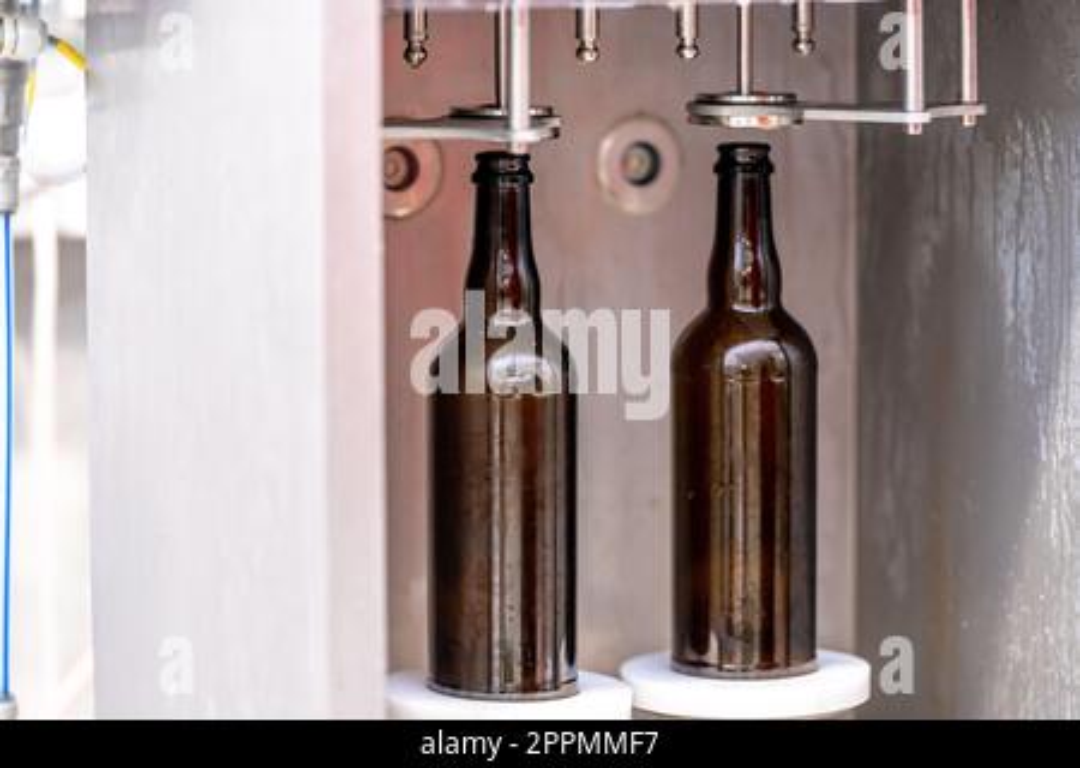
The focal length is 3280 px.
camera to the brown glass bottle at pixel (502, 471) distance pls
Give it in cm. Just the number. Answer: 180.4
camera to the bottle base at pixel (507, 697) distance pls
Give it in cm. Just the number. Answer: 178.1
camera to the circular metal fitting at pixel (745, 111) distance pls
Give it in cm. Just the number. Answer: 180.9
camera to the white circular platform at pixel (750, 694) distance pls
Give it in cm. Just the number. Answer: 181.5
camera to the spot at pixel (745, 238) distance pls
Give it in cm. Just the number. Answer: 187.7
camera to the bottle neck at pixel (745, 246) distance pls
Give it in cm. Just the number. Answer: 187.6
